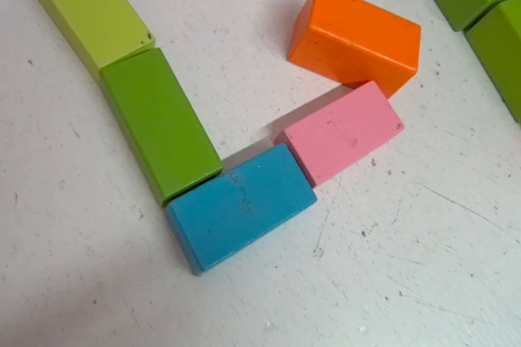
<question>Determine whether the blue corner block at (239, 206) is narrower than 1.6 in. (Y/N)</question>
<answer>Y</answer>
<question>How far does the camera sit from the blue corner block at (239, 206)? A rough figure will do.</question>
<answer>I'd say 19 cm.</answer>
